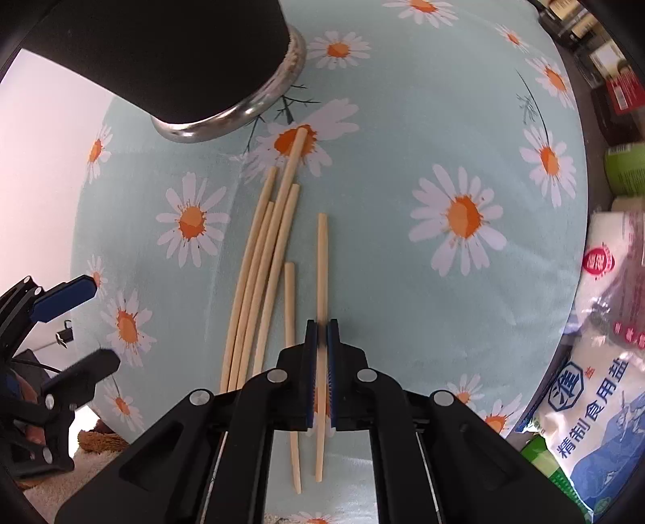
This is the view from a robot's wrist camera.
**Does the daisy-print cloth at [403, 120] fall at a range of less than 6 centimeters from the camera?**
no

**Is the point at [283, 416] less than 8.9 centimeters out from the lens?**
yes

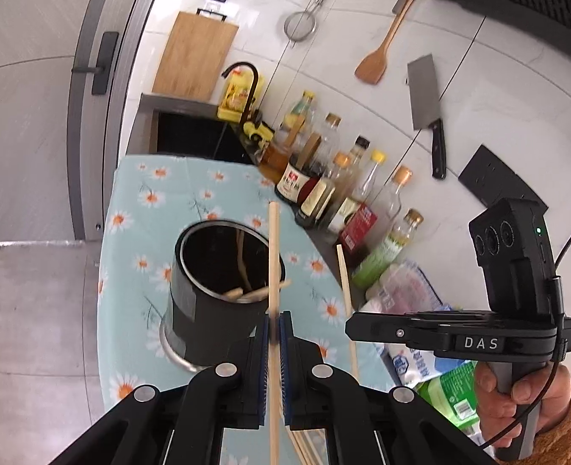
**Does the pale wooden chopstick at [273, 267] fall at a range of less than 10 centimeters from the camera?**
no

**Is the point at [103, 78] less than 40 centimeters out from the lens?**
no

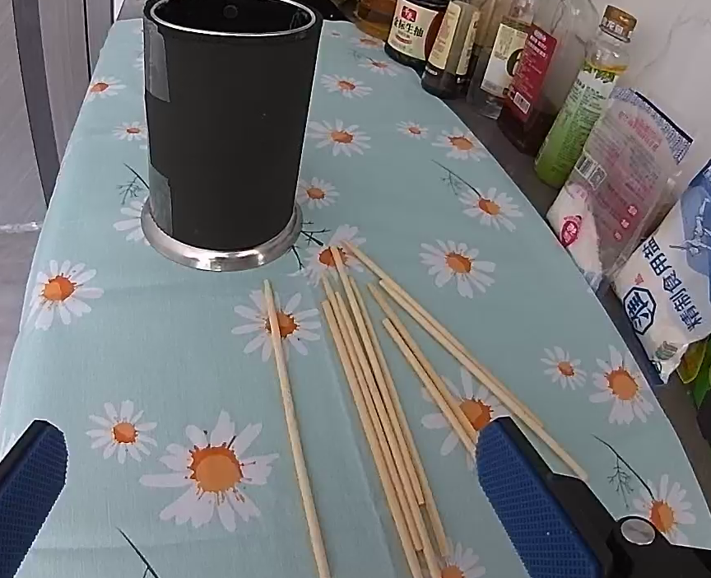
**Does the point at [77, 59] fall at a range of less than 70 centimeters from the camera?**
no

**Is the point at [30, 239] less than 80 centimeters out from the lens?**
no

